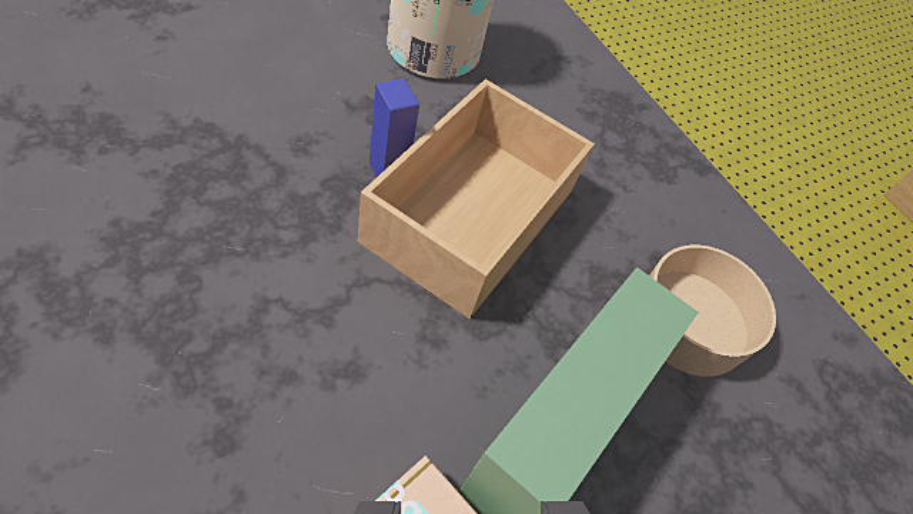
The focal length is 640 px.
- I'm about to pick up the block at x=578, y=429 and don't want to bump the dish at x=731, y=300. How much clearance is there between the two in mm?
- 11 millimeters.
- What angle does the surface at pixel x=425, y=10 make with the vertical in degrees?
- 0°.
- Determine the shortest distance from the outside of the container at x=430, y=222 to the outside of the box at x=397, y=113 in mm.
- 6 millimeters.
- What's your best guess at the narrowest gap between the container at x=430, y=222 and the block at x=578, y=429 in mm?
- 58 millimeters.
